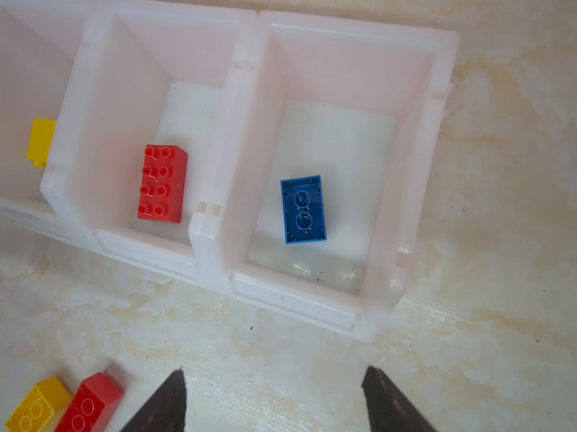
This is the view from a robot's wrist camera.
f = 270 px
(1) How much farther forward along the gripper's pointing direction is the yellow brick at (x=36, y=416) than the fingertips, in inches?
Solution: approximately 3.5 in
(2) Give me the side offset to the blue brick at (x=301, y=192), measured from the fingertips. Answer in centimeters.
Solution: right 2.5 cm
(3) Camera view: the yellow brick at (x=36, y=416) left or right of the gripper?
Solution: left
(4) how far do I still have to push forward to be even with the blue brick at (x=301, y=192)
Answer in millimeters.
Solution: approximately 143 mm
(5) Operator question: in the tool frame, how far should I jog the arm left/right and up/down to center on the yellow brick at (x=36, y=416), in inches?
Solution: left 8.4 in, down 6.4 in
